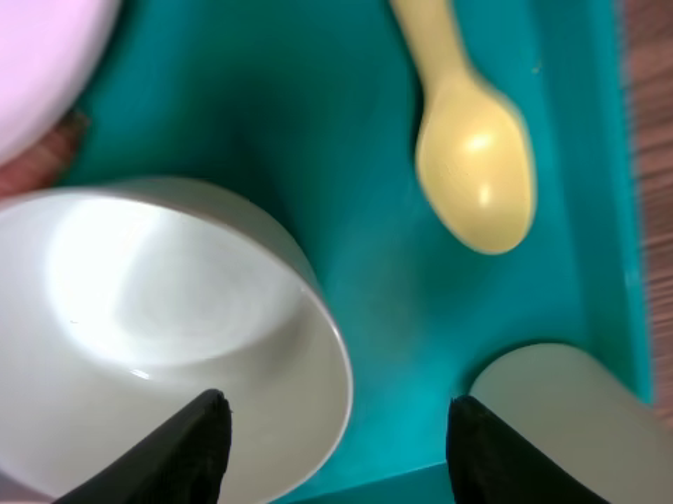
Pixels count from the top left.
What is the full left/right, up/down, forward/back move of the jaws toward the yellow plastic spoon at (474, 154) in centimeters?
Right by 4.0 cm, up by 3.9 cm, forward by 6.3 cm.
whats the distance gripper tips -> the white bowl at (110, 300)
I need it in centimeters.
Approximately 10.1 cm.
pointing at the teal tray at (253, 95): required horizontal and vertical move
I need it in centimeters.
Left by 2.5 cm, up by 5.5 cm.
